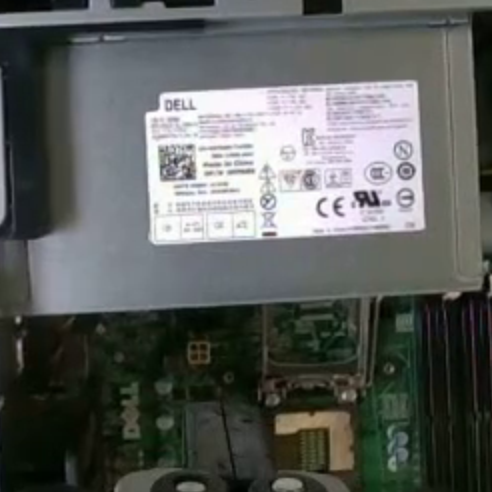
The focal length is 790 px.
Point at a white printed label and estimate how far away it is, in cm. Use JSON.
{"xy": [283, 161], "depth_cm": 22.3}
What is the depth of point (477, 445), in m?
0.364
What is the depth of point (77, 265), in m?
0.222
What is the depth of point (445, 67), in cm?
22.3
